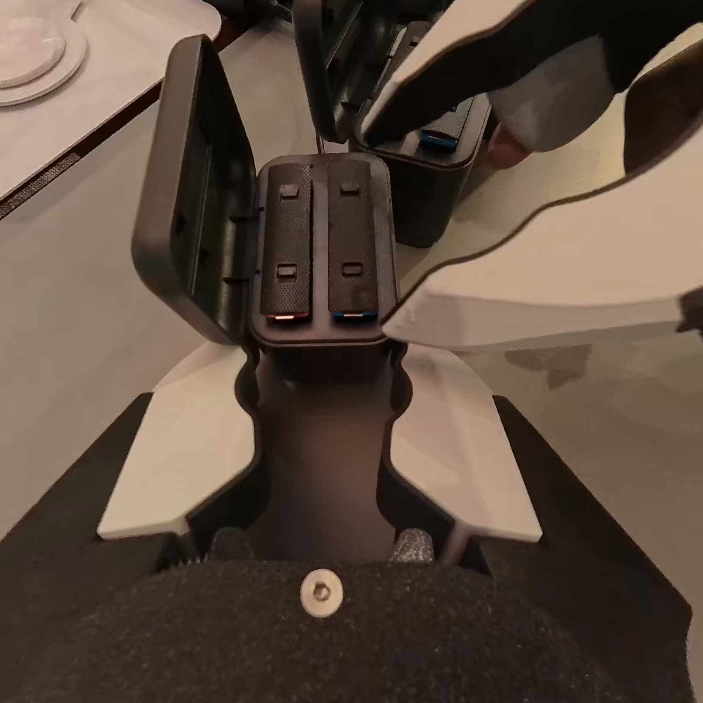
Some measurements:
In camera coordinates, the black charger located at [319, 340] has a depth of 10.4 centimetres.
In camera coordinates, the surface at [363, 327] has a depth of 10.6 centimetres.
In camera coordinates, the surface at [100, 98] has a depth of 20.0 centimetres.
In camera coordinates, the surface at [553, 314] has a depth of 6.6 centimetres.
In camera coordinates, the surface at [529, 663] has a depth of 4.5 centimetres.
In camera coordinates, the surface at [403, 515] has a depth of 7.3 centimetres.
